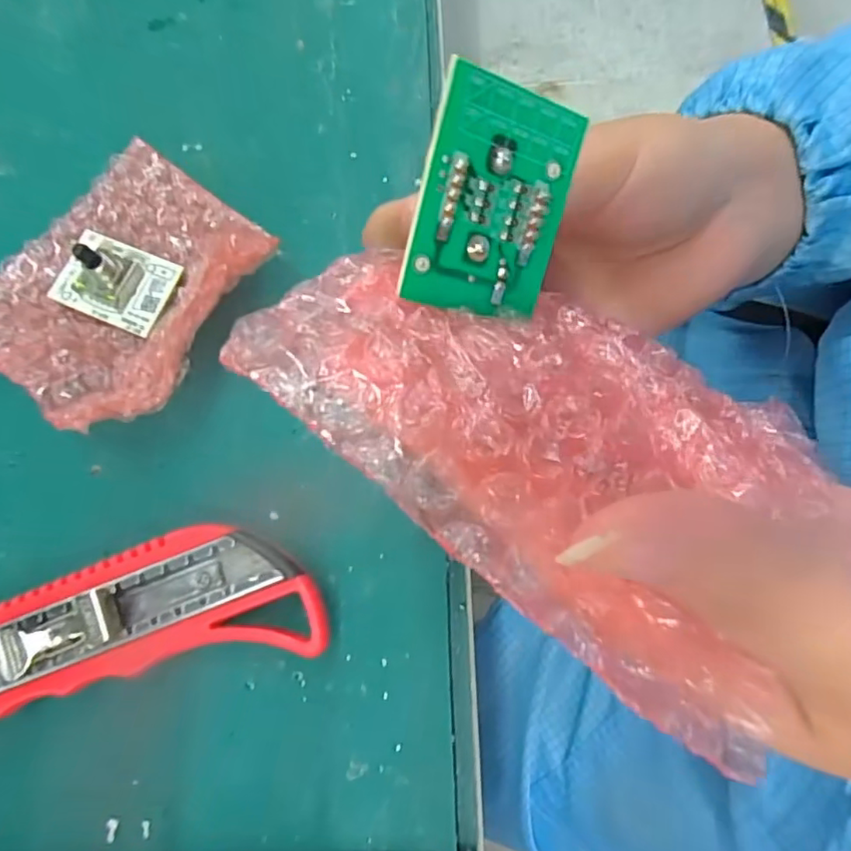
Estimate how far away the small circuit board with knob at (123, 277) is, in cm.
20.8
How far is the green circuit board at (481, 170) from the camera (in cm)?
11.1
